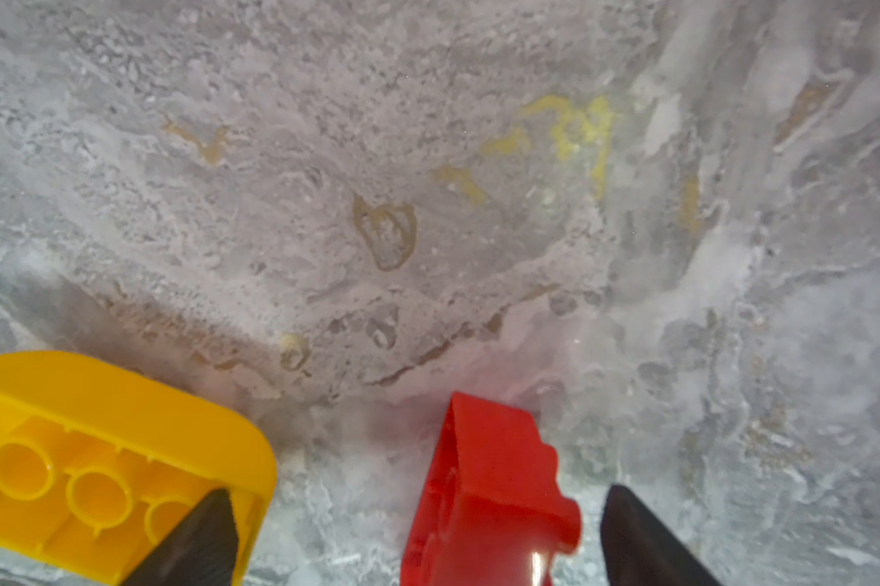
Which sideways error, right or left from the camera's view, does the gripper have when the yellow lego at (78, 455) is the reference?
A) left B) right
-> B
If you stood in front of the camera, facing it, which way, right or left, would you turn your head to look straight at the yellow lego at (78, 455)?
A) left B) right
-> B
